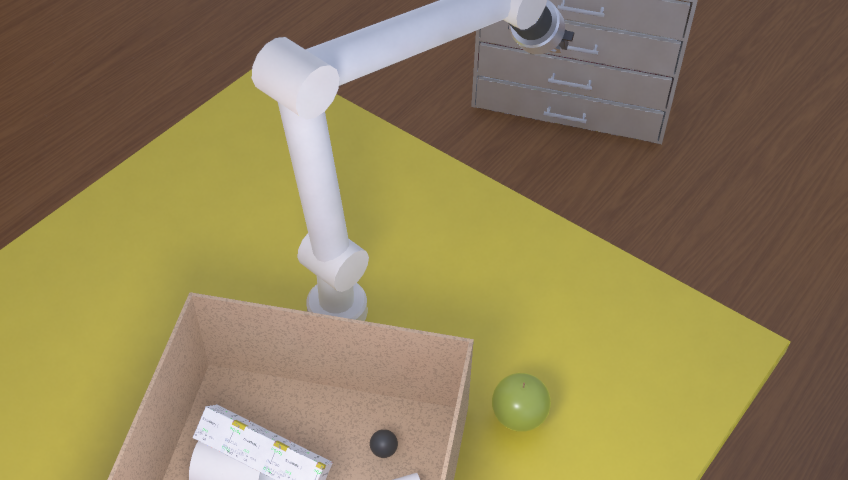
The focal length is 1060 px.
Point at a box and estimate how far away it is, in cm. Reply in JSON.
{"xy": [258, 447], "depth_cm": 134.6}
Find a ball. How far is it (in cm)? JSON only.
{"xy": [383, 443], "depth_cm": 146.5}
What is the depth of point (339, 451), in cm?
149.8
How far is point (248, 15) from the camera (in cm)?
340.3
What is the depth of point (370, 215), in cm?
180.2
